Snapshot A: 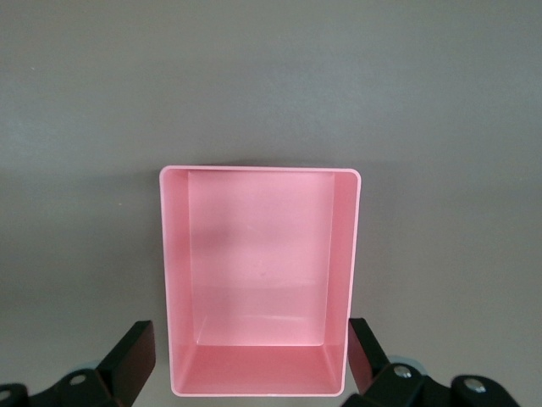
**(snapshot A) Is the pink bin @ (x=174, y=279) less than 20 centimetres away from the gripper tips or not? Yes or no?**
No

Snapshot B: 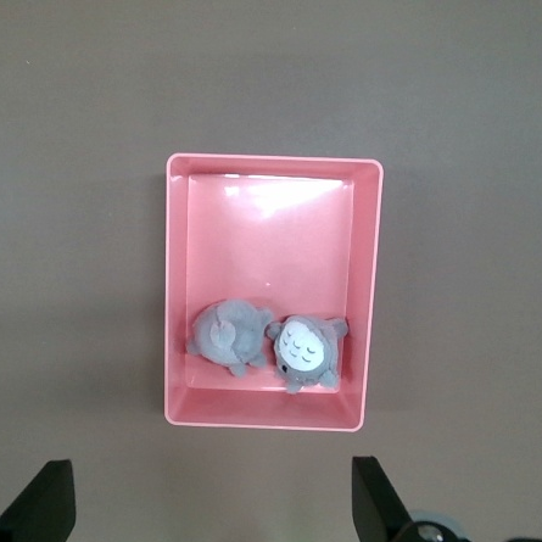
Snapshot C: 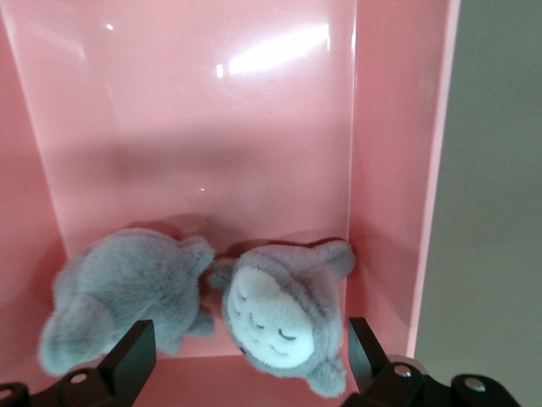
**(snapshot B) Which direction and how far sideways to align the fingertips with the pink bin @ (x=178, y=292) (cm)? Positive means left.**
6.9

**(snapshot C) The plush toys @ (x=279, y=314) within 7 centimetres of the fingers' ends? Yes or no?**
Yes

